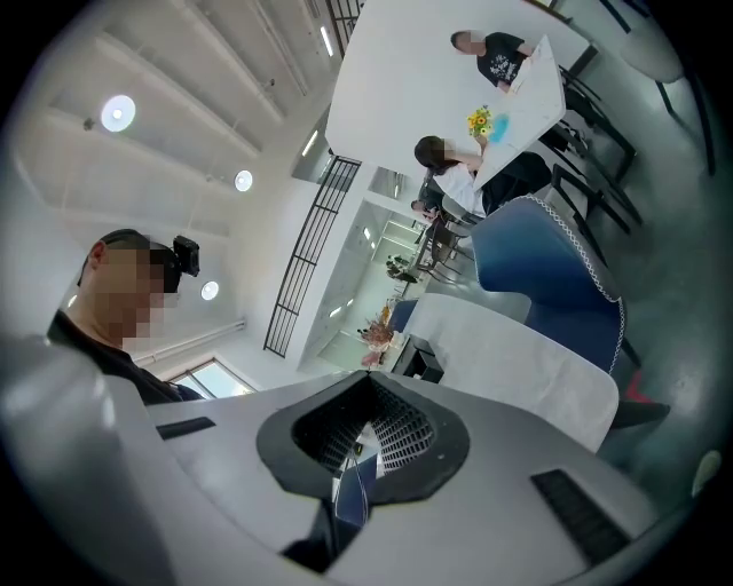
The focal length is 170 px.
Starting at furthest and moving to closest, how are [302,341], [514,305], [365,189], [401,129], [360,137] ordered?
[302,341]
[365,189]
[360,137]
[401,129]
[514,305]

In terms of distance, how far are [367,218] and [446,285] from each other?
9.904ft

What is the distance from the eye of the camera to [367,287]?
5900 mm

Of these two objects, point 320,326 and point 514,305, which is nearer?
point 514,305

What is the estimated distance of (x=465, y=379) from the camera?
1.107 feet

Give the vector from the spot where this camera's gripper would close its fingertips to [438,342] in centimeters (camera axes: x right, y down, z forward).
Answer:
(25.9, 15.1, 47.0)

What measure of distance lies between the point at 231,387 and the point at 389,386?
16.243 feet

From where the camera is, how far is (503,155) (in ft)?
1.78

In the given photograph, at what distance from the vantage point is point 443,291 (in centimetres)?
284.1

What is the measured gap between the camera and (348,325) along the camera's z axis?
6092 mm

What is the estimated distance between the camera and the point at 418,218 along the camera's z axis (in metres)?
3.89

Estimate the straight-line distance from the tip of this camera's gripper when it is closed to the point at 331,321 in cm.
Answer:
561.1

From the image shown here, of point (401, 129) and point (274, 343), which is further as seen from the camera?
point (274, 343)

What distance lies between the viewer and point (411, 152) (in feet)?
8.80

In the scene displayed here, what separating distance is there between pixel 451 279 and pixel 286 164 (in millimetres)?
5125

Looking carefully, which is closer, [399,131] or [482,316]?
[482,316]

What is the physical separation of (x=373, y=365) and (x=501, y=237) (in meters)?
6.06

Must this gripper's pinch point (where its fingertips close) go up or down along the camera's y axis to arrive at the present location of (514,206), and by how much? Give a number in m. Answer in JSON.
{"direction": "up", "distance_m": 0.223}

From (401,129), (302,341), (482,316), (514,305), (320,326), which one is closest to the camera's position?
(482,316)

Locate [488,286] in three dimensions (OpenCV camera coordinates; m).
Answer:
(0.420, 0.003, 0.529)

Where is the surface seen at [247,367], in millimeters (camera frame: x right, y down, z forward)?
(-3018, 2076, 3614)

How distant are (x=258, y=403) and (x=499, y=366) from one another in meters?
0.37

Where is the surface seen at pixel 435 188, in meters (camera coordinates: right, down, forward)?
(1.272, -1.824, 2.853)

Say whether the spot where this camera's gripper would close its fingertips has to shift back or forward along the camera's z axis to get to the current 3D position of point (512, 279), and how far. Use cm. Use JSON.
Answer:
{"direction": "forward", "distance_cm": 31.6}

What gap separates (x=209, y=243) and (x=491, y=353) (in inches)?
216.46

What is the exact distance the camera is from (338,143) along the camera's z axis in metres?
3.25

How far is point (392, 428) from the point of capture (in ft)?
0.26
